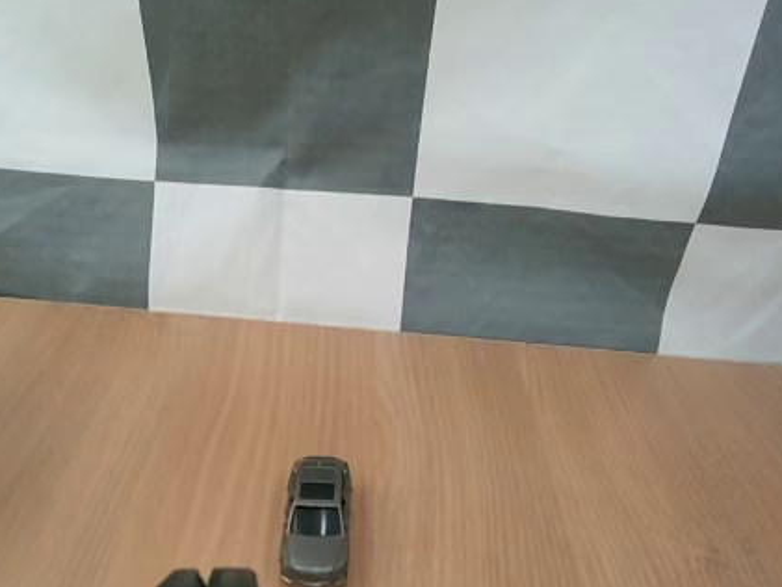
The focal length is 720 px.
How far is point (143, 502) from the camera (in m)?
0.310
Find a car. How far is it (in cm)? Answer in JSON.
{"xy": [314, 548], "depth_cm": 27.1}
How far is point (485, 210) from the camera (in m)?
0.417
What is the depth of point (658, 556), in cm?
29.7
